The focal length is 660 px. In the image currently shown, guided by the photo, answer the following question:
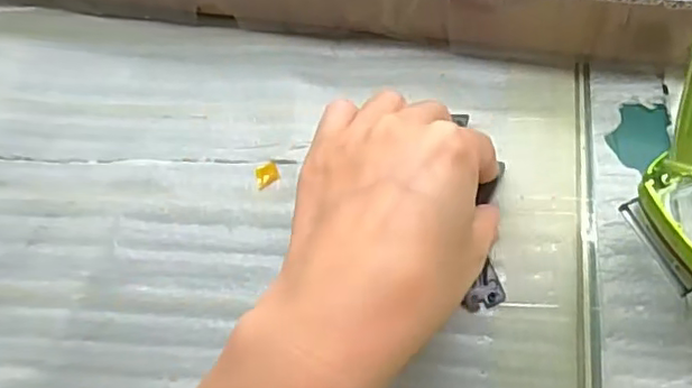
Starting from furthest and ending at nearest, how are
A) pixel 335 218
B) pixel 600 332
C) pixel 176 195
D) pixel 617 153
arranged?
pixel 176 195, pixel 617 153, pixel 600 332, pixel 335 218

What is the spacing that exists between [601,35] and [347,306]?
0.630 feet

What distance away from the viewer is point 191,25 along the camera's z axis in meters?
0.379

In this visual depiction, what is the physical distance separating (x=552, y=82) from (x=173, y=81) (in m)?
0.202

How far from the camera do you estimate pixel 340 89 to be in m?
0.341

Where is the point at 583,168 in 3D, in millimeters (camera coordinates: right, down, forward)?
(113, -12, 298)

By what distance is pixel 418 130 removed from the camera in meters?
0.230

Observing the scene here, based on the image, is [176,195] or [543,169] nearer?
[543,169]

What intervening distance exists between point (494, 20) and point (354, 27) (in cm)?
7.7

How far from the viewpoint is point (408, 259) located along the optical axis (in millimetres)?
214

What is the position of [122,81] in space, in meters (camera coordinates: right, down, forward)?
(-0.118, -0.063, 0.376)

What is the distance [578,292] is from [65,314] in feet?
0.741

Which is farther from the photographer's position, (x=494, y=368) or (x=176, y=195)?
(x=176, y=195)

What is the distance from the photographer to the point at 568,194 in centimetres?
29.4

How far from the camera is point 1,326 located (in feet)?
1.081

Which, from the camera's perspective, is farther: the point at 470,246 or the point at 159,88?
the point at 159,88

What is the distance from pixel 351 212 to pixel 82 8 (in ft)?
0.838

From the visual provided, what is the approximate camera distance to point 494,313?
280 millimetres

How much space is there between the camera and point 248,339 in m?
0.214

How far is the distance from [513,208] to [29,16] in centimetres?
30.6

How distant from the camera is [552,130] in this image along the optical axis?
0.309 metres

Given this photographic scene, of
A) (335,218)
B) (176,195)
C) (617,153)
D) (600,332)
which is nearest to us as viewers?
(335,218)

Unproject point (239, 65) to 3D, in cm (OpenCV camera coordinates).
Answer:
(-5.5, -7.0, 36.0)
